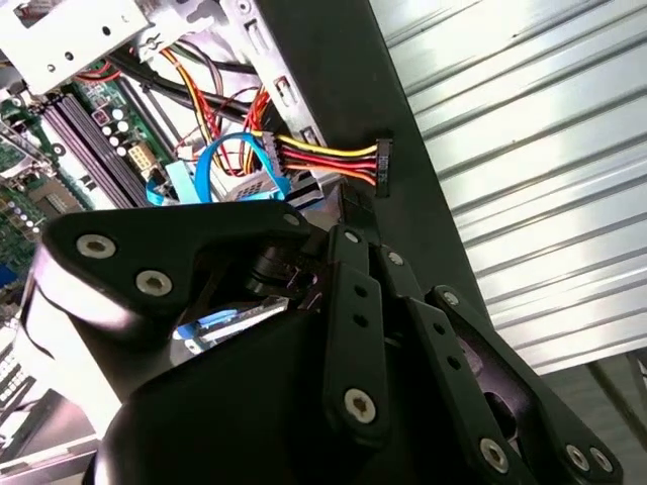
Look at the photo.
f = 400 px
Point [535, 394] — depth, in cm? approx. 9.3 cm
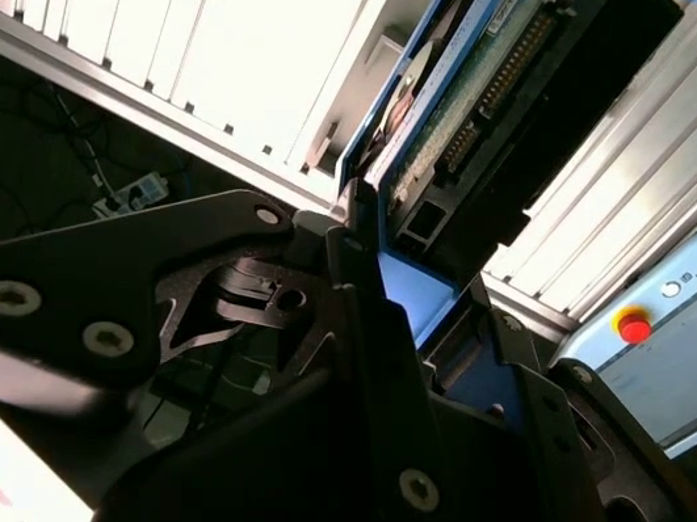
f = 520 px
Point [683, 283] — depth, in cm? approx. 48.4 cm
